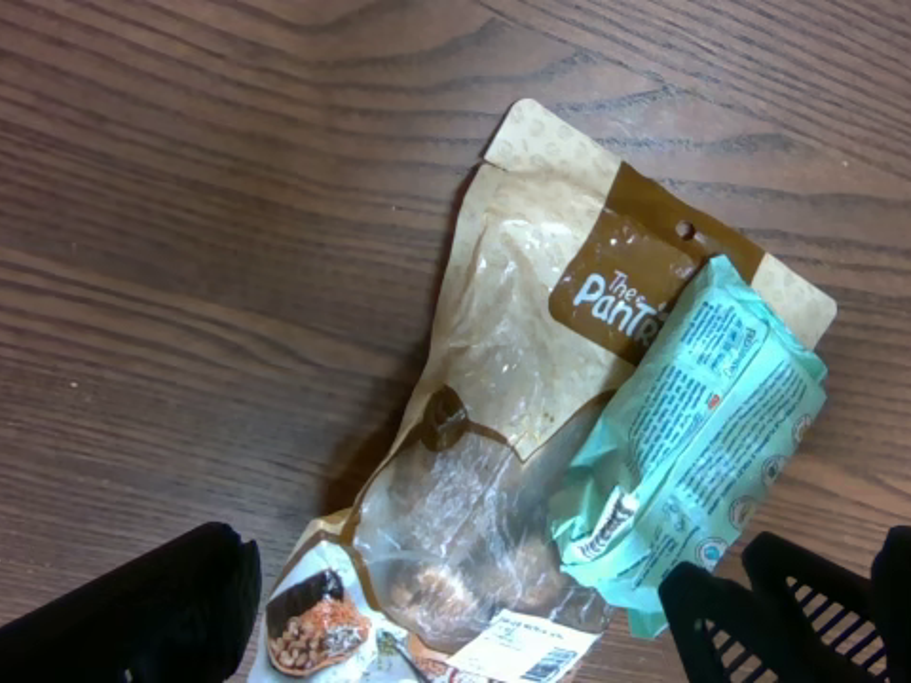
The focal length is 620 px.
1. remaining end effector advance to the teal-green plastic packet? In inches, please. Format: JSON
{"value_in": 4.1}
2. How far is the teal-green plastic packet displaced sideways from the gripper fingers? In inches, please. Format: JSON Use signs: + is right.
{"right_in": 1.9}
